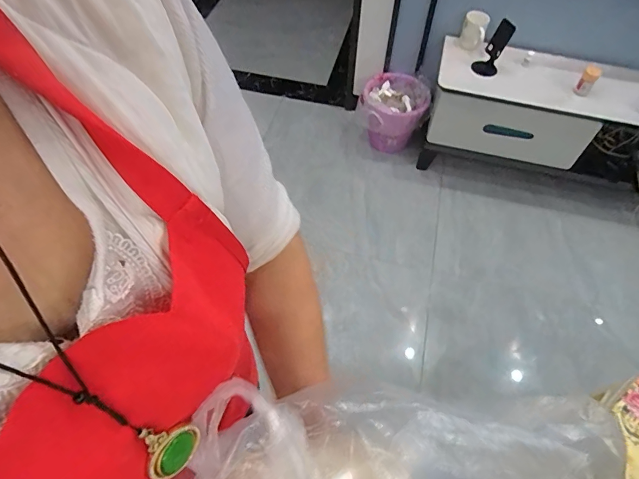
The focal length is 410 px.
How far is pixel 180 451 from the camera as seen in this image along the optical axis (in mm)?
257

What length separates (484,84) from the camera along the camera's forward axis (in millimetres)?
1424

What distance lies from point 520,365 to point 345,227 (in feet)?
2.473

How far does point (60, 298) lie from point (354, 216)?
4.722ft

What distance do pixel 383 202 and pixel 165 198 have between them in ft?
4.781

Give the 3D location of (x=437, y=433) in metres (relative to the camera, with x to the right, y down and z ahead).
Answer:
(0.083, 0.137, 0.288)

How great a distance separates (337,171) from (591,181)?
0.998 m

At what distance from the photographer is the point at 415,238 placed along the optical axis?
4.963 feet

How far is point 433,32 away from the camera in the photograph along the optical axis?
154.5 centimetres

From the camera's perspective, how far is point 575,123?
1.345 m

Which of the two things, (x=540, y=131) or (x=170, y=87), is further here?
(x=540, y=131)

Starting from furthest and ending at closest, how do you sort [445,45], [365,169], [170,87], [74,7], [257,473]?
[365,169] → [445,45] → [257,473] → [170,87] → [74,7]

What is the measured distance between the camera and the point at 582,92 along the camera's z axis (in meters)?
1.347

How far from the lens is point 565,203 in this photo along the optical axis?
63.14 inches

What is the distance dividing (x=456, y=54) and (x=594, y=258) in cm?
90.0

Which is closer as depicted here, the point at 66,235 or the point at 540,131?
the point at 66,235

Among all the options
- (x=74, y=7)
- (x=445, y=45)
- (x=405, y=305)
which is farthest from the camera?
(x=445, y=45)

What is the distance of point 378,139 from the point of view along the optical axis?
69.01 inches

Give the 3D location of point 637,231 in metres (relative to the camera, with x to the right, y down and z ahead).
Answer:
(1.250, -0.031, 1.569)

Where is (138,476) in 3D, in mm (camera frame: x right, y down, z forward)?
(-102, 134, 239)

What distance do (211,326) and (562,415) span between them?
14.20 inches

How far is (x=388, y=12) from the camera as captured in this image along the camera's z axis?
1.452m

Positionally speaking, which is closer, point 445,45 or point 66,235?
point 66,235
